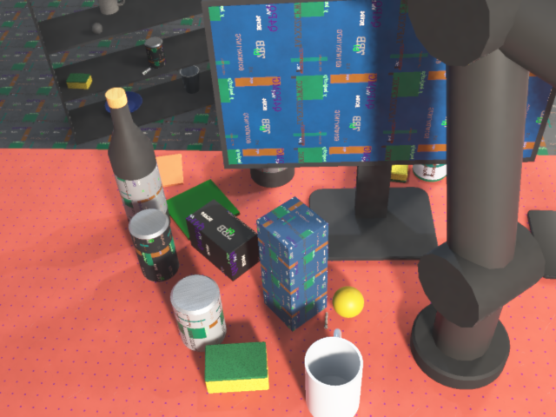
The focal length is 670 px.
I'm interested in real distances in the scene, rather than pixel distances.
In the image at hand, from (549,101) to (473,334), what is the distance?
1.195 feet

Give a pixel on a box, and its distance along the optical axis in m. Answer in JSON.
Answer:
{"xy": [223, 240], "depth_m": 1.105}

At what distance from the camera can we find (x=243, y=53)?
0.948m

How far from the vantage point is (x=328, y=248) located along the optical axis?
1167 mm

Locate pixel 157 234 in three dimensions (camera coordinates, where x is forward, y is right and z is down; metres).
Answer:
(1.060, -0.192, 0.042)

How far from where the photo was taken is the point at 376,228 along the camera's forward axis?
1.195 meters

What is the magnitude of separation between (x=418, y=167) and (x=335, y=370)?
0.454 m

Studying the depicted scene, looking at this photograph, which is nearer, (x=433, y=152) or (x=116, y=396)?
(x=116, y=396)

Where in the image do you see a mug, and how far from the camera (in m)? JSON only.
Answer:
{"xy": [333, 370], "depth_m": 0.994}

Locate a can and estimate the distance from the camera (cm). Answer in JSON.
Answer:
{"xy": [198, 312], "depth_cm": 96.9}

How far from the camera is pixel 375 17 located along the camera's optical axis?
0.905 m

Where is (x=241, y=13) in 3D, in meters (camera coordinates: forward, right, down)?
(0.902, -0.050, -0.264)

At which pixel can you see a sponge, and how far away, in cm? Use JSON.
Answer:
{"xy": [236, 367], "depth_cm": 98.2}

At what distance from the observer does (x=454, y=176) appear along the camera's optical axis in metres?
0.779

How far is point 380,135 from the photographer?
3.467ft

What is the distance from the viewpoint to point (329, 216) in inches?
47.97

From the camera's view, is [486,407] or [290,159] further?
[290,159]

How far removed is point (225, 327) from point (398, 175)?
453 millimetres

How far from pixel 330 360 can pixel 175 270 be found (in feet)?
1.069

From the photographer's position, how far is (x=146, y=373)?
102.4cm

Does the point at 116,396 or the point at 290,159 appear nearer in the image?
the point at 116,396
